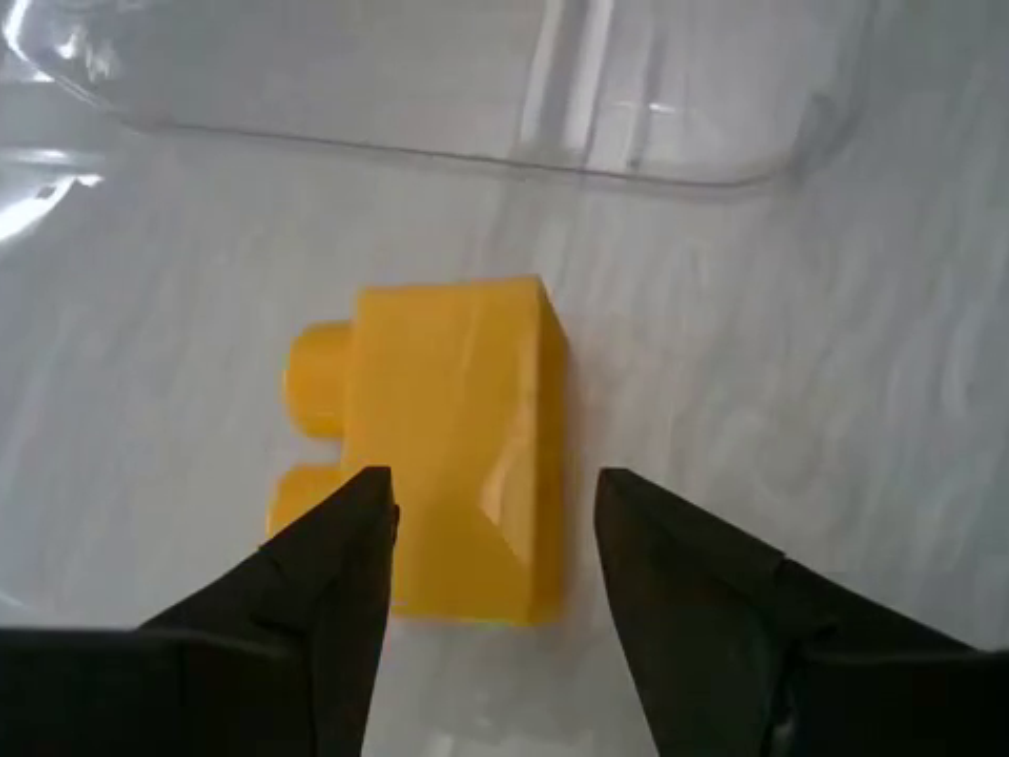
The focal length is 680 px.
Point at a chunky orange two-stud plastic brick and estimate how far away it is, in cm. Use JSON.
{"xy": [429, 379], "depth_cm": 13.1}
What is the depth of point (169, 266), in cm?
20.6
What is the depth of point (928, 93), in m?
0.144
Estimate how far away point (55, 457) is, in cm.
20.4
